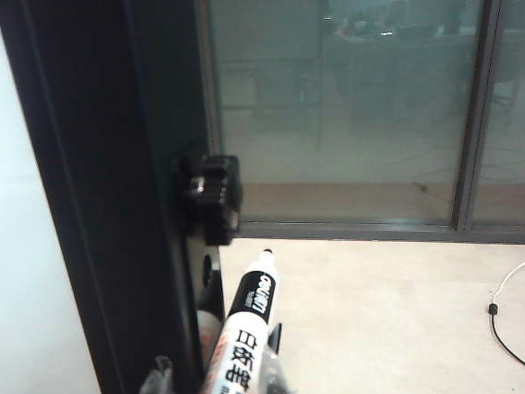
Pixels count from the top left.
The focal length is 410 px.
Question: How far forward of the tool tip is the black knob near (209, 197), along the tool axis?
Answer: 1.8 cm.

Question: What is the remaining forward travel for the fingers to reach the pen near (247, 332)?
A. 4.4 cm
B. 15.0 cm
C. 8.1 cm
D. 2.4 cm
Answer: D.

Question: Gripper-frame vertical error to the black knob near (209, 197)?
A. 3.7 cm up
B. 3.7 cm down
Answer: A.

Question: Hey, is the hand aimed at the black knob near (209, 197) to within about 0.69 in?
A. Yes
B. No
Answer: B.

